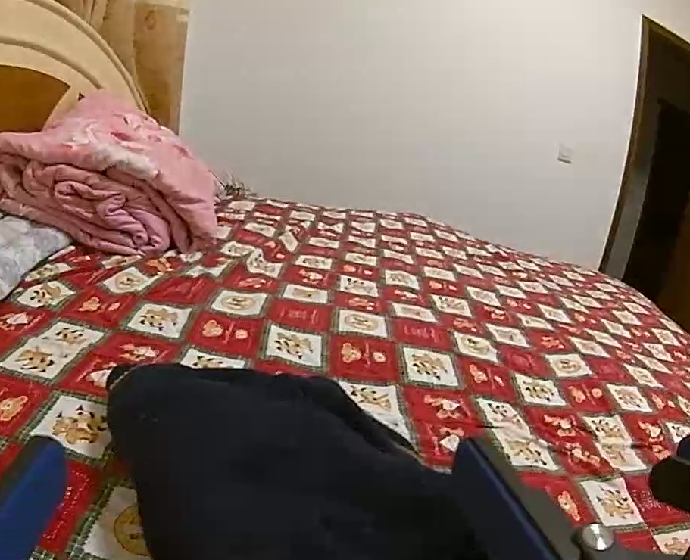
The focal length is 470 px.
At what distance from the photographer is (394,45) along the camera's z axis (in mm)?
1844

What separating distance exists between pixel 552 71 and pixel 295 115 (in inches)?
49.89

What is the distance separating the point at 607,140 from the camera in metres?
2.029

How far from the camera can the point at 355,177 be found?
1962 mm

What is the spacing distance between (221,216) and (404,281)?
48.4 centimetres

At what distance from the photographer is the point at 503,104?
195.5 cm

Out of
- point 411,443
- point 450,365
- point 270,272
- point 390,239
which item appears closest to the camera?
point 411,443

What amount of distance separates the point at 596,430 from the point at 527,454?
5.99 inches

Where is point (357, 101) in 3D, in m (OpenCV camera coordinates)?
(0.077, -0.765, 1.889)

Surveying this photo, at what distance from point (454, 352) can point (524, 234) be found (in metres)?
1.701

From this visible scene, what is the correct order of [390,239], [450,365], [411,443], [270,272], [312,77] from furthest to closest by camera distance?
[312,77]
[390,239]
[270,272]
[450,365]
[411,443]

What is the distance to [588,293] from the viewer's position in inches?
46.13

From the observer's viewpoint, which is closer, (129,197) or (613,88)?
(129,197)

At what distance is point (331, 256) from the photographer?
36.73 inches

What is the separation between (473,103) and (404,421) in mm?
1841

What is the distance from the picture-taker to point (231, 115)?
1.825 metres

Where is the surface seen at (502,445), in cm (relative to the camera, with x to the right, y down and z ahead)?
(17.1, 16.7, 44.5)

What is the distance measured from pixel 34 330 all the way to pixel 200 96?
160.0cm

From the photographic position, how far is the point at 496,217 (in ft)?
6.887

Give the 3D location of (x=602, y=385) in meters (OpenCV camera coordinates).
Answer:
(0.414, 0.155, 0.637)

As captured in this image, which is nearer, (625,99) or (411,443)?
(411,443)

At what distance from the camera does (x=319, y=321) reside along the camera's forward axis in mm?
636
